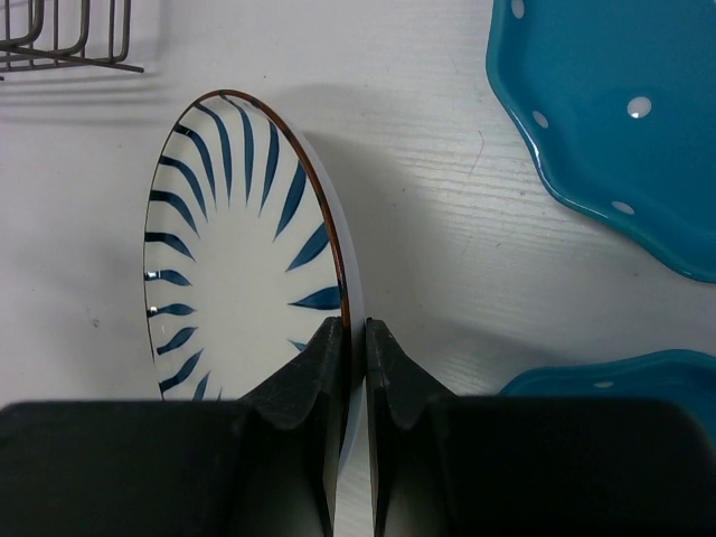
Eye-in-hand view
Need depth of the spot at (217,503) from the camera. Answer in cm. 3.4cm
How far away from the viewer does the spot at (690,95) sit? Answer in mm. 151mm
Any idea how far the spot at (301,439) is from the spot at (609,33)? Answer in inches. 7.1in
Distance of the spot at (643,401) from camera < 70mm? Yes
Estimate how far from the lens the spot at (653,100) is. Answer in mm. 156mm
